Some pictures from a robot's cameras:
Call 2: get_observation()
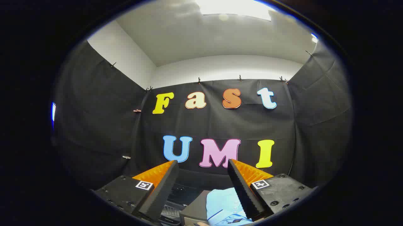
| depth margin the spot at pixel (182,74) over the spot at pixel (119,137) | 1053 mm |
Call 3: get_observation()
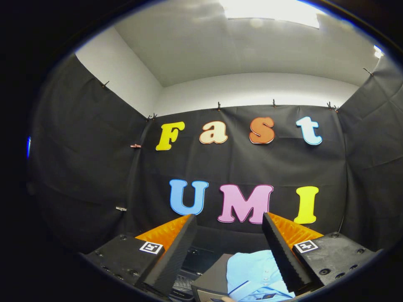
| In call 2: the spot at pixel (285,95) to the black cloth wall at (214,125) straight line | 944 mm |
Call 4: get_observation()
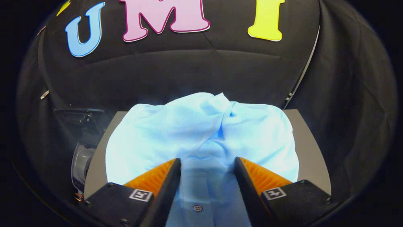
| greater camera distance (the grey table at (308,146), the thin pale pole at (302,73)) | the thin pale pole |
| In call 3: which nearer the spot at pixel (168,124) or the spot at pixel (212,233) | the spot at pixel (212,233) |
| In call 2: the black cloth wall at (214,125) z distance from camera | 949 mm |
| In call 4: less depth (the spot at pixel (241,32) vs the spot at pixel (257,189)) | the spot at pixel (257,189) |
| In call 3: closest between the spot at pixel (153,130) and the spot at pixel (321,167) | the spot at pixel (321,167) |
